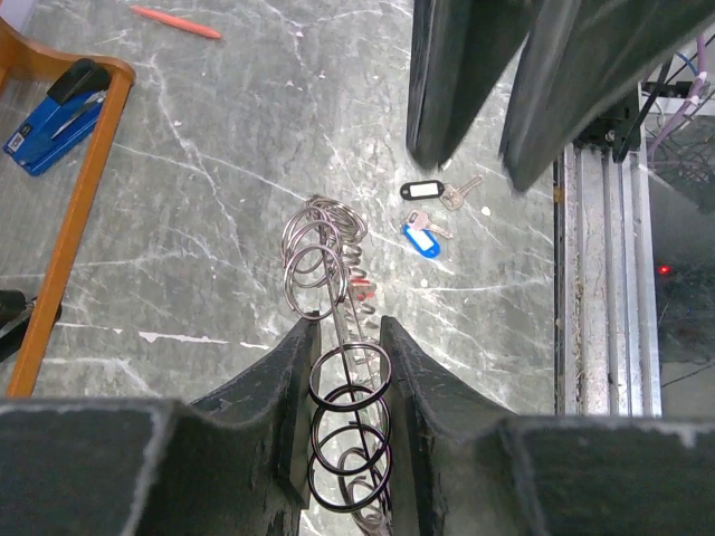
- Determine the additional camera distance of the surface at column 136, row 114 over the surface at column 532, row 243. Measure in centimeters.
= 8.0
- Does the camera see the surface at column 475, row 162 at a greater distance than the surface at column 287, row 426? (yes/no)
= yes
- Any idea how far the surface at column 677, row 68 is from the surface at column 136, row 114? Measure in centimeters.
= 67.2
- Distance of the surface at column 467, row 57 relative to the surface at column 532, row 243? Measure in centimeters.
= 38.6
